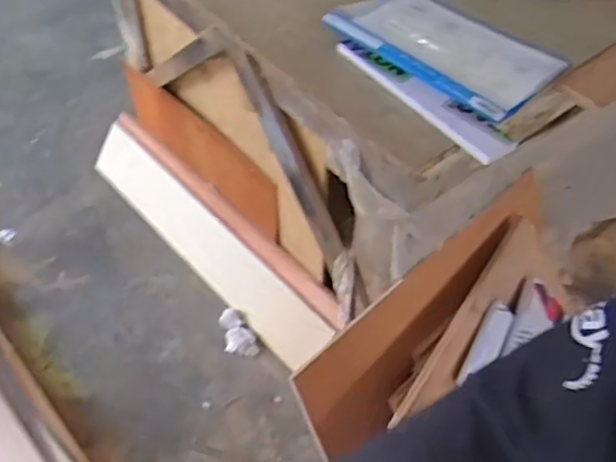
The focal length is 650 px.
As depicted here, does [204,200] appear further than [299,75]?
Yes

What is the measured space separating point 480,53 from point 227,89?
567mm

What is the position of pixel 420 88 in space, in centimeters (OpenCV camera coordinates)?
(17.4, -22.1, 100.2)

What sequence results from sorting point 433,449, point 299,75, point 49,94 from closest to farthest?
point 433,449 → point 299,75 → point 49,94

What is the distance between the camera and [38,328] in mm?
1644

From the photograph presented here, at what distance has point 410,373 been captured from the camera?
1229mm

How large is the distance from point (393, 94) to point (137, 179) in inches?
40.98

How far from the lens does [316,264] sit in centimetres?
150.8

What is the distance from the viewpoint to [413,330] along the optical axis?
1.259 metres

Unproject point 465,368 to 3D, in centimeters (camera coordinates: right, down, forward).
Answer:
(28.3, 24.6, 116.1)

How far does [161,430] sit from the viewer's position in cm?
148.7

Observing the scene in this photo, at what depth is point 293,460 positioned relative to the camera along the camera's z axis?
4.721 feet

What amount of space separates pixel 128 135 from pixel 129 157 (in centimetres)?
6.6

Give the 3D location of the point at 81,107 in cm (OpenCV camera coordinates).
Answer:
(-74.5, -40.6, 213.2)

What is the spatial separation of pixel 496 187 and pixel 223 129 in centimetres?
65.1

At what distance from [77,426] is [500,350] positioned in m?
0.957

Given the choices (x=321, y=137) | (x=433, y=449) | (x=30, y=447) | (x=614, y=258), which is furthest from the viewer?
(x=614, y=258)

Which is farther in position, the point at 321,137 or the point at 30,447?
the point at 30,447

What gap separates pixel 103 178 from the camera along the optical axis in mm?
1882

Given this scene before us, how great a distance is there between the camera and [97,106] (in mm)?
2169

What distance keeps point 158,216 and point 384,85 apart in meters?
0.968

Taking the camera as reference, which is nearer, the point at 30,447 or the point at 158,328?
the point at 30,447

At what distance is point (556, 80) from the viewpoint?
1036 millimetres
